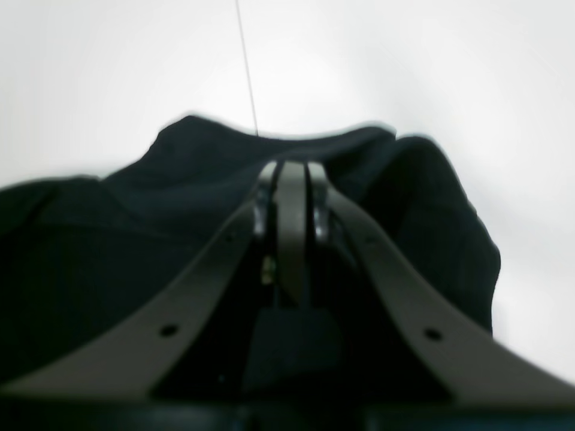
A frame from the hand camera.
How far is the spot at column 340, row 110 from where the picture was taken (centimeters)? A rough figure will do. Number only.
23
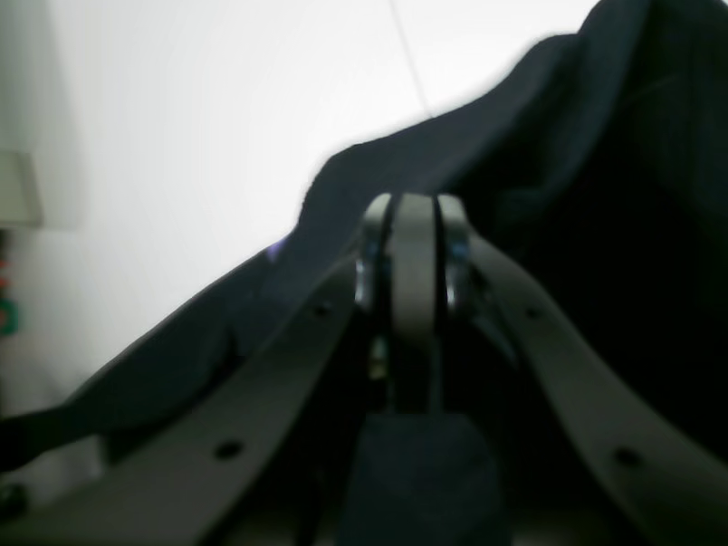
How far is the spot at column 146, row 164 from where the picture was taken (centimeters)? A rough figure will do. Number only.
49
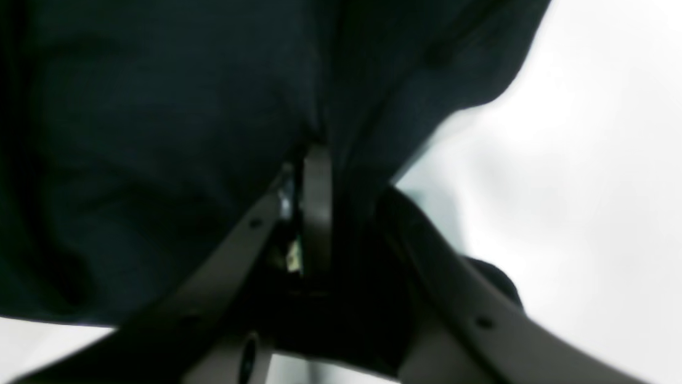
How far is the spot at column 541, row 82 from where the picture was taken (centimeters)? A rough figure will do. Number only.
15
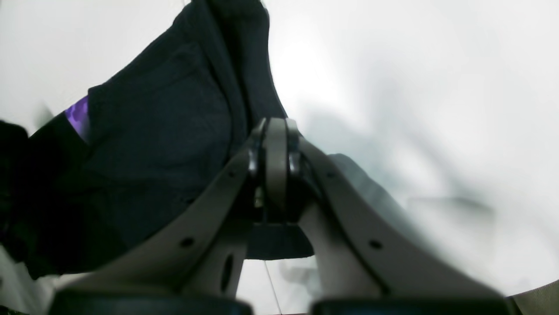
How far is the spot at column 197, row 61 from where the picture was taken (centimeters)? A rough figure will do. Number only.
21
